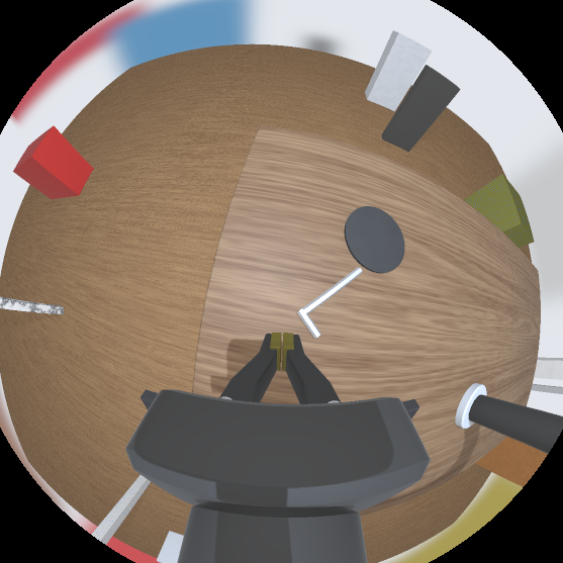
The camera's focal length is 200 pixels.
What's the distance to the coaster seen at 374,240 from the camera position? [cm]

22.4 cm, roughly.

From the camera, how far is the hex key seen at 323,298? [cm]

Close to 20.3 cm.

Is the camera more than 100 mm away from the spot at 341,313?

yes

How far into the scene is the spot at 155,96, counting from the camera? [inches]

It's about 49.9 in away.

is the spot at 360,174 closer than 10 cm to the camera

no

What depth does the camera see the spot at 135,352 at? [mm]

Its depth is about 883 mm.

